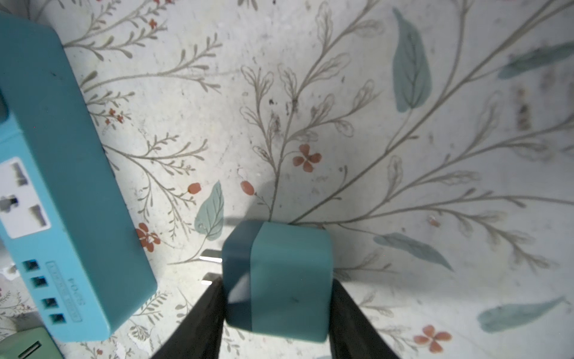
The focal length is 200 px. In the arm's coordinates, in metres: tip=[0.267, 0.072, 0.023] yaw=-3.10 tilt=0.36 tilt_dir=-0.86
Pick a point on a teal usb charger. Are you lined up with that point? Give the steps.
Teal usb charger: pixel (276, 257)
Spot straight below the gripper: (274, 289)
Offset right in the picture ≈ 0.003 m
Offset up in the picture ≈ 0.023 m
Picture right, in the arm's axes = (cos(yaw), sin(yaw)) = (cos(-3.10), sin(-3.10)) = (-0.999, -0.042)
Picture up, in the arm's axes = (-sin(yaw), cos(yaw)) = (0.042, -0.999)
Move = offset right × picture right + offset up × picture up = 0.003 × (-0.999, -0.042) + 0.023 × (0.042, -0.999) = (-0.002, -0.023) m
Goal = tip + move = (0.267, 0.072) + (-0.002, -0.023) = (0.265, 0.049) m
Distance to move = √((-0.002)² + (-0.023)²) = 0.023 m
Lined up (within 0.02 m)? 0.023 ≥ 0.02, so no
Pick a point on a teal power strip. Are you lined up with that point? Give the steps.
Teal power strip: pixel (68, 236)
Spot straight below the gripper: (274, 289)
Offset right in the picture ≈ -0.096 m
Offset up in the picture ≈ 0.023 m
Picture right, in the arm's axes = (cos(yaw), sin(yaw)) = (cos(-3.10), sin(-3.10)) = (-0.999, -0.042)
Picture up, in the arm's axes = (-sin(yaw), cos(yaw)) = (0.042, -0.999)
Move = offset right × picture right + offset up × picture up = -0.096 × (-0.999, -0.042) + 0.023 × (0.042, -0.999) = (0.097, -0.019) m
Goal = tip + move = (0.267, 0.072) + (0.097, -0.019) = (0.364, 0.053) m
Distance to move = √(0.097² + (-0.019)²) = 0.099 m
Lined up (within 0.02 m)? 0.099 ≥ 0.02, so no
